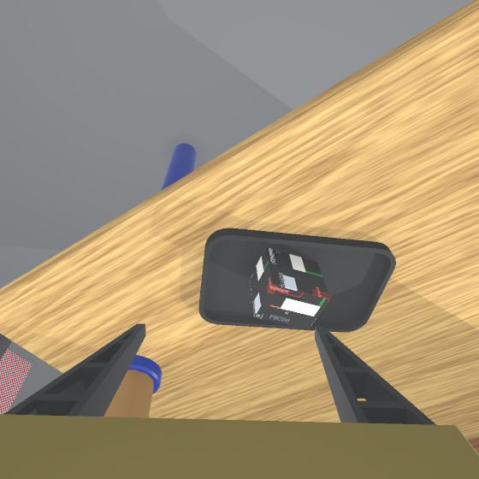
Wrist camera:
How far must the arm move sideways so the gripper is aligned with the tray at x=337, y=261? Right by 12 centimetres.
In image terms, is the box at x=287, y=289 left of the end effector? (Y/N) N.
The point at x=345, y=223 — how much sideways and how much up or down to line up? Right by 12 centimetres; up by 1 centimetre.
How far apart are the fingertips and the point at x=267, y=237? 23 centimetres.
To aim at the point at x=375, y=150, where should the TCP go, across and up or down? Right by 14 centimetres; up by 9 centimetres.
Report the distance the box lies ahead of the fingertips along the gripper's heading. 18 centimetres.
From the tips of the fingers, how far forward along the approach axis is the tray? 26 centimetres.
